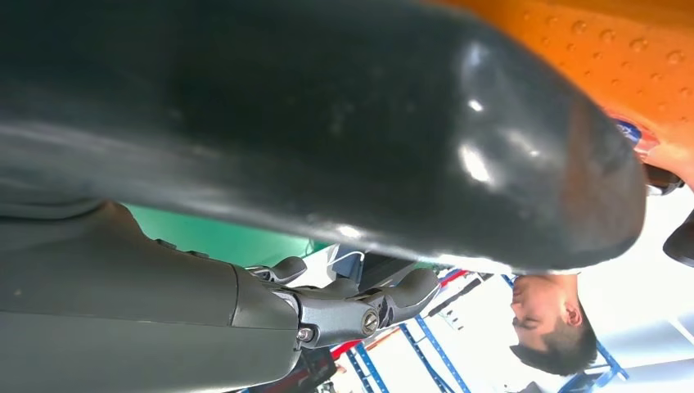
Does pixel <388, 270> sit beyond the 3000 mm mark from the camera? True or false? False
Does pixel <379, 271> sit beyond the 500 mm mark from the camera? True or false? True
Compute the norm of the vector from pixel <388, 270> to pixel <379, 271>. The real-world distance between pixel <388, 270> and pixel <379, 271> is approximately 30 mm.
